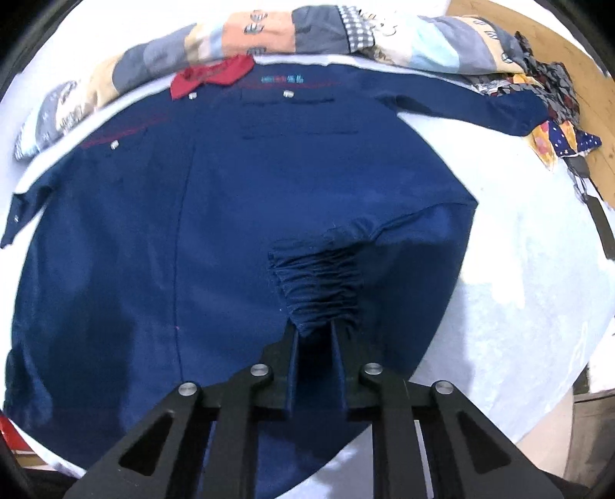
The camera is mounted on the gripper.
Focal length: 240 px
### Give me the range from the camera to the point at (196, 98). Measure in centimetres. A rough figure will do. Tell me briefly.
It's about 27 cm away.

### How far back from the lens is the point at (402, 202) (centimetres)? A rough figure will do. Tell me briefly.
Roughly 18 cm.

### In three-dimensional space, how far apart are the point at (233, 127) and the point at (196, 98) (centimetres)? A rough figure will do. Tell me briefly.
Close to 14 cm.

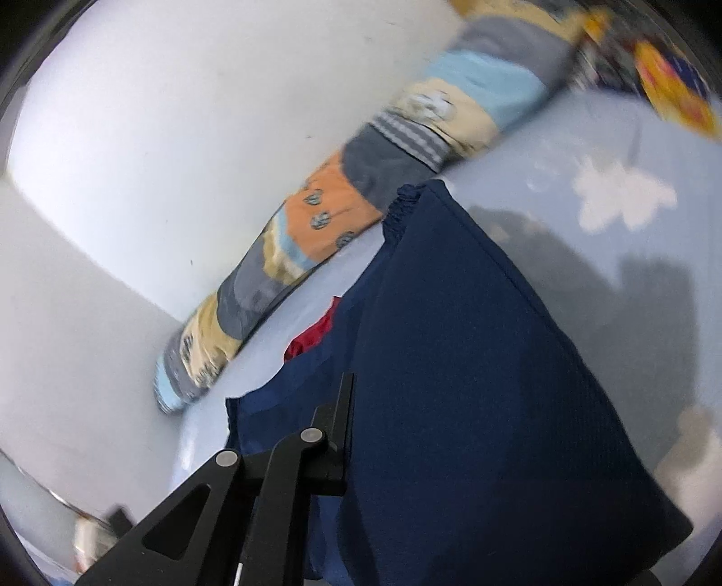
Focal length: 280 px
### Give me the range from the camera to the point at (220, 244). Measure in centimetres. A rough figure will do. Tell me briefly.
It's about 103 cm away.

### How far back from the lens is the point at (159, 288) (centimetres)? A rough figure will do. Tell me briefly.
Roughly 109 cm.

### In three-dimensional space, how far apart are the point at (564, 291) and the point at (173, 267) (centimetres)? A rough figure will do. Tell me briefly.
Close to 136 cm.

